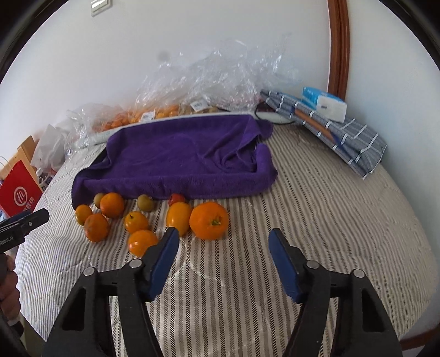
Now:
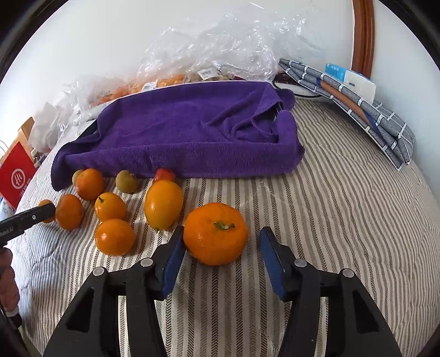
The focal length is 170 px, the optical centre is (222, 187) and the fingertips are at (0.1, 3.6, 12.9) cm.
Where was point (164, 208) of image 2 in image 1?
[180, 221]
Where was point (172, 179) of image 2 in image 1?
[183, 200]
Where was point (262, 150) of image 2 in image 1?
[244, 177]
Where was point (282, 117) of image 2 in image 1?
[259, 150]
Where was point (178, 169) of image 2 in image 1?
[185, 193]
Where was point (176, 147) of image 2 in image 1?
[184, 178]
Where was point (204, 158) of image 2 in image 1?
[204, 184]
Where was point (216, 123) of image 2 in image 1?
[209, 155]
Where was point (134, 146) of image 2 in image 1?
[150, 176]
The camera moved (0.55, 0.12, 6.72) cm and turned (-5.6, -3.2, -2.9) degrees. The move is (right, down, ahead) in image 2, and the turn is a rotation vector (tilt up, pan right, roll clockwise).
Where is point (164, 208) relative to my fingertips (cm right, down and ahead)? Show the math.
Same point in image 1: (180, 221)
Lens distortion: small
Corrected for the turn = (180, 221) rotated by (5.6, 3.2, 2.9) degrees = (189, 202)
Disparity in x = 189 − 164 = 25 px
Pixels from centre = 189 − 222 = -33 px
Depth = (focal length × move right − pixels from centre × move ahead) ÷ disparity = (170 × 0.55 − (-33) × 6.72) ÷ 25 = (93.5 − (-221.76)) ÷ 25 = 315.26 ÷ 25 = 12.6 cm
Right of the camera ≈ -4.5 cm
Down from the camera ≈ 1.7 cm
From the fingertips = (right, down, depth) − fingertips = (-4.5, 1.7, 12.6) − (0.1, 3.6, 12.9) = (-4.6, -1.9, -0.3) cm
Would closing now pinch that exact spot? no
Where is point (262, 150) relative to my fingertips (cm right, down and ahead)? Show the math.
Same point in image 1: (244, 177)
Lens distortion: too large to triangulate
Depth by eye ≈ 13.7 cm
Right of the camera = (x − centre x) × depth ÷ focal length = (262 − 222) × 13.7 ÷ 170 = 3.2 cm
Down from the camera = (y − centre y) × depth ÷ focal length = (150 − 187) × 13.7 ÷ 170 = -3.0 cm
From the fingertips = (right, down, depth) − fingertips = (3.2, -3.0, 13.7) − (0.1, 3.6, 12.9) = (3.1, -6.6, 0.8) cm
Would closing now pinch that exact spot? no
